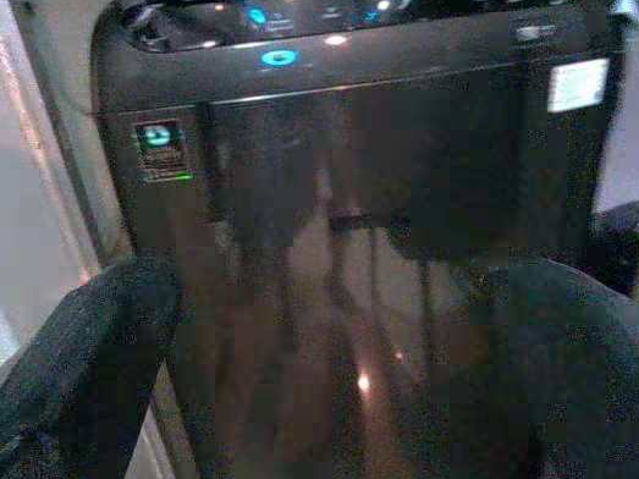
Query: The surface at [580, 362] is how far from the surface at [17, 209]?
[1] 144.8 inches
[2] 15.1 inches
[3] 32.0 inches
[4] 68.1 inches
Result: [2] 15.1 inches
Query: Let me know whether the surface at [103, 473] is farther from the camera than 3.9 inches.
[1] Yes
[2] No
Result: [2] No
Query: Distance to the surface at [17, 209] exceeds distance to the surface at [635, 449] by how much?
[1] 39.6 inches
[2] 21.1 inches
[3] 11.3 inches
[4] 6.0 inches
Result: [3] 11.3 inches
Query: From the camera, how far is the surface at [92, 351]?
[1] 9.6 inches
[2] 4.0 inches
[3] 2.6 inches
[4] 6.2 inches
Result: [3] 2.6 inches
Query: Estimate the distance from the camera to the surface at [125, 27].
[1] 29.4 inches
[2] 15.9 inches
Result: [2] 15.9 inches
Query: Please estimate how far the surface at [635, 449] lies from the surface at [92, 351].
[1] 5.0 inches
[2] 2.8 inches
Result: [2] 2.8 inches
Query: Depth to the surface at [28, 80], please.
[1] 7.3 inches
[2] 14.6 inches
Result: [2] 14.6 inches
Query: How distant is the surface at [28, 80] from the surface at [103, 473]?
[1] 15.5 inches
[2] 8.4 inches
Result: [1] 15.5 inches
